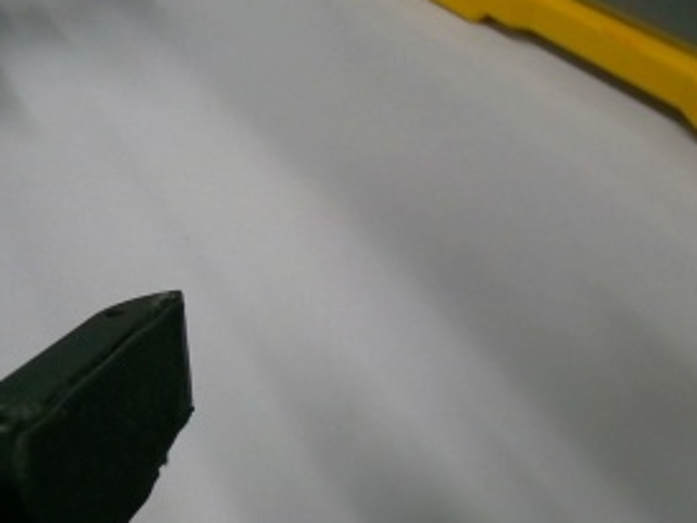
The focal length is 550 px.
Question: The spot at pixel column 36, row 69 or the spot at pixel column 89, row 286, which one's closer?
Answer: spot at pixel column 89, row 286

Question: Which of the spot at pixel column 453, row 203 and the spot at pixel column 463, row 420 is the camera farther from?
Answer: spot at pixel column 453, row 203

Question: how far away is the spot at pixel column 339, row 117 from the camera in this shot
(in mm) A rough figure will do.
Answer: 228

